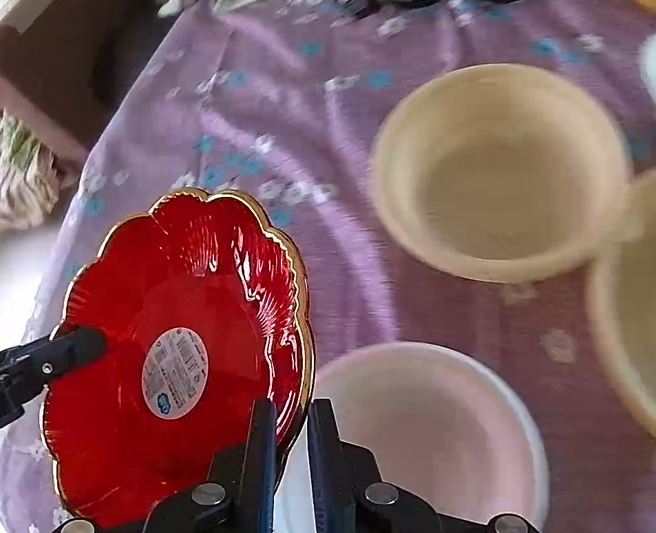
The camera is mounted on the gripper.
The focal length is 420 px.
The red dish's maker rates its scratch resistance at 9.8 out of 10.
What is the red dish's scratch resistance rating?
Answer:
Its scratch resistance is rated 9.8 out of 10.
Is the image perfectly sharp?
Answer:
No, it's somewhat blurry, especially around the bowls and cloth.
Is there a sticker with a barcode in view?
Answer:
Yes, there is.
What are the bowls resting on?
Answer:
They are on a purple cloth with a floral pattern.
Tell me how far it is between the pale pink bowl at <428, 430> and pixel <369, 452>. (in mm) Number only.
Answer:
117
